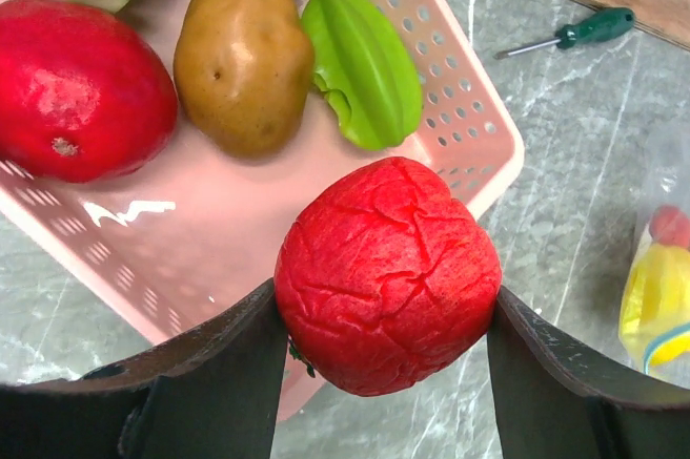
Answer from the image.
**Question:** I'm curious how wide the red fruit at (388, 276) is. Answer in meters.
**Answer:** Around 0.059m.

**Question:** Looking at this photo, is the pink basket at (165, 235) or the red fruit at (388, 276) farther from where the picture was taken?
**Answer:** The pink basket.

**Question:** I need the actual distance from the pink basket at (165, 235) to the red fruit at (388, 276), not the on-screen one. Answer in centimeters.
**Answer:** Around 18.3cm.

